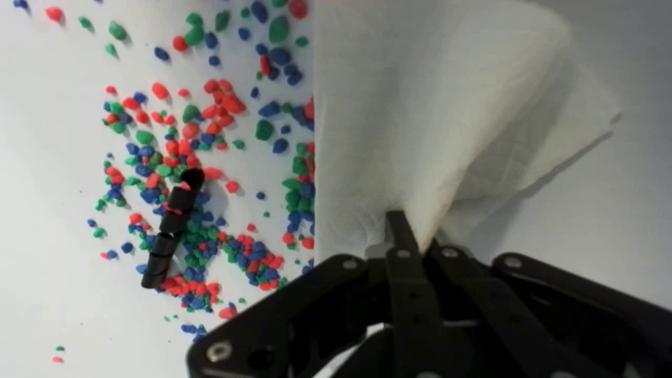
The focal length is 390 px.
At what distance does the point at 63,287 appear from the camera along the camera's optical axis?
0.753 feet

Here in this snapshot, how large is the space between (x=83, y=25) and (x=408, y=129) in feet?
0.472

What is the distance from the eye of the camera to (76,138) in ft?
0.611

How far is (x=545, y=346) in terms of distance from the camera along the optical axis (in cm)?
7.7

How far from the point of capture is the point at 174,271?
8.34 inches

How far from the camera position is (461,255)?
0.415 feet

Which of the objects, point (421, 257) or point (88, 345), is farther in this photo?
point (88, 345)

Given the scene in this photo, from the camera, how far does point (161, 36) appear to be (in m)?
0.160

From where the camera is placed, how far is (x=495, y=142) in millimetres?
156

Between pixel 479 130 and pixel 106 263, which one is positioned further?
pixel 106 263

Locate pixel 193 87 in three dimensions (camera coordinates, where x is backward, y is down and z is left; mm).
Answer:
(-167, -45, 63)

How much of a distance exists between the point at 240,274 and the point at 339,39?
0.129 m

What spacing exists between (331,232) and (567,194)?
102 mm

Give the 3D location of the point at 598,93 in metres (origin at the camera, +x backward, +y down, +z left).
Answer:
(-0.144, -0.037, -0.097)

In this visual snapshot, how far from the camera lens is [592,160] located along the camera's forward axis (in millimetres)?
154

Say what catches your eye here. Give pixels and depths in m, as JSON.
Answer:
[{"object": "black segmented tube", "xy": [172, 225], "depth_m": 0.187}]

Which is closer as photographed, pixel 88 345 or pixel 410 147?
pixel 410 147

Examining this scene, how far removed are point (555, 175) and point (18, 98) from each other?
244 mm
